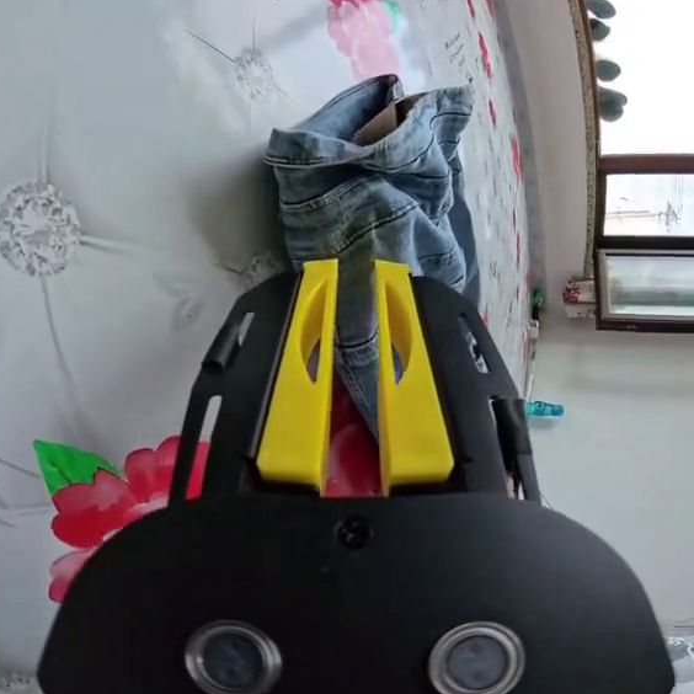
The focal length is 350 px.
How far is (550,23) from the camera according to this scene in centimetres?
87.8

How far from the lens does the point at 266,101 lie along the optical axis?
169mm

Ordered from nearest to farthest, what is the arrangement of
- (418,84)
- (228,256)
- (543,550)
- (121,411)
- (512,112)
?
(543,550) < (121,411) < (228,256) < (418,84) < (512,112)

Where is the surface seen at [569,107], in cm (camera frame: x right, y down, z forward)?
(107.1, -107.6, 115.6)

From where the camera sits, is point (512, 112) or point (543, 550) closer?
point (543, 550)

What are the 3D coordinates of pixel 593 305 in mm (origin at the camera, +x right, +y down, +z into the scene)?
(1573, -186, 1871)

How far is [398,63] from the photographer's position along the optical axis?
0.969ft

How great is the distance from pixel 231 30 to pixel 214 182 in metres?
0.10

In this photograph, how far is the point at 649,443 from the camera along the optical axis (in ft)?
4.86

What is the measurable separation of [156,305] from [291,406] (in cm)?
10.3

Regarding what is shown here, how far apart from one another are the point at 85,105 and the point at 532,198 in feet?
6.77

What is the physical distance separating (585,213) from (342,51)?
198.3 centimetres

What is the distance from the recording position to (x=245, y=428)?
0.07 meters

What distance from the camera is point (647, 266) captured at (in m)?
1.73

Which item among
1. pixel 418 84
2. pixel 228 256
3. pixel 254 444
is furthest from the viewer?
pixel 418 84

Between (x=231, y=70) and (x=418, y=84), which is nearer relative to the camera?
(x=231, y=70)

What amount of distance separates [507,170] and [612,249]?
4.971ft

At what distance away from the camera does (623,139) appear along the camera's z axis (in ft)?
4.32

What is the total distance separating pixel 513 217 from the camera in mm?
1122

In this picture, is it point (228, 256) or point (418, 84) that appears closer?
point (228, 256)

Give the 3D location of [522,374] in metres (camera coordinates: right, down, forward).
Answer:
(0.931, 0.182, 1.738)

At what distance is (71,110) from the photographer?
0.09m

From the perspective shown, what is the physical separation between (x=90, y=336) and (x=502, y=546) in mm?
151
